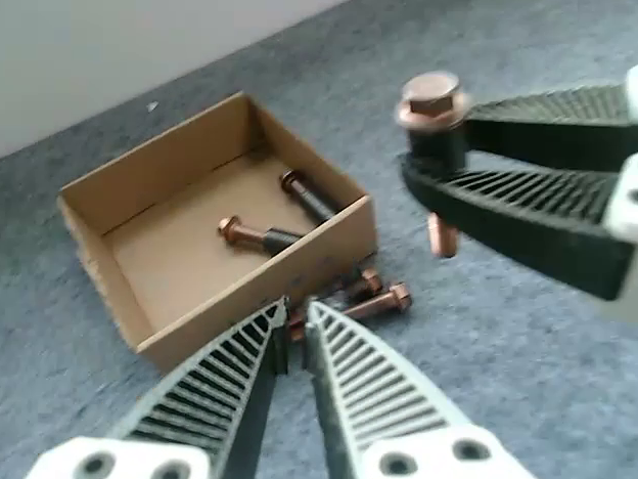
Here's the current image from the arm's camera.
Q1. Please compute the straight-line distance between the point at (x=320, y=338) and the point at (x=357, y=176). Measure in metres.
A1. 0.24 metres

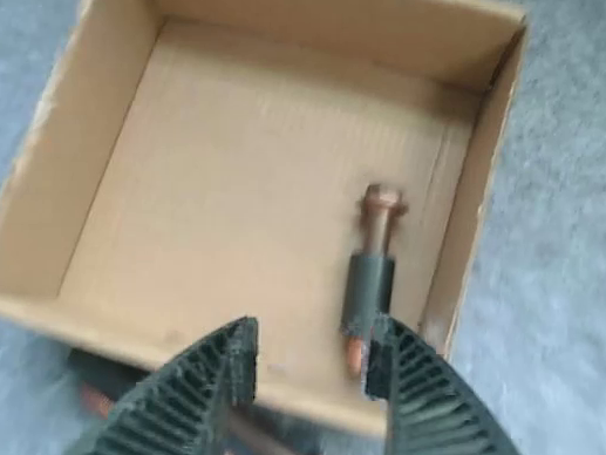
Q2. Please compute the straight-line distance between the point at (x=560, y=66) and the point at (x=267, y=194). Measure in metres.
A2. 0.14 metres

